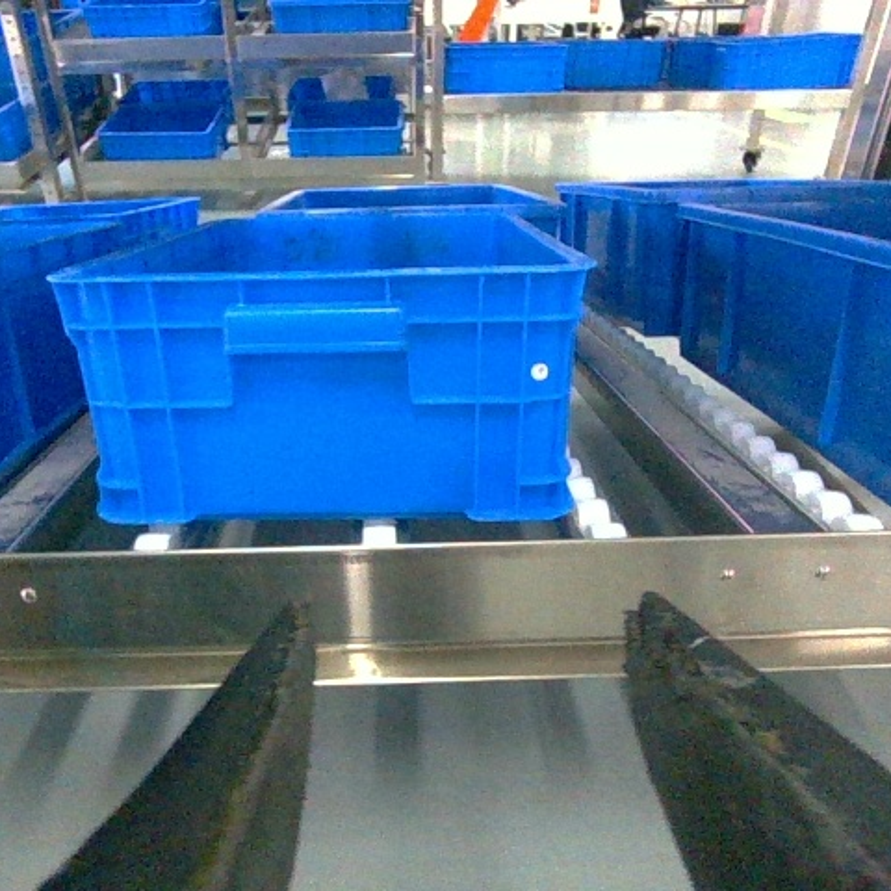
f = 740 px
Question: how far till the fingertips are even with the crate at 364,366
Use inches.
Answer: Looks like 12.7 inches.

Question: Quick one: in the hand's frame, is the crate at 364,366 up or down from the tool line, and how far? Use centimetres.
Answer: Go 10.0 centimetres down.

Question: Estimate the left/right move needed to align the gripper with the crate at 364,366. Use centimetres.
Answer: Maybe 2.7 centimetres to the left.

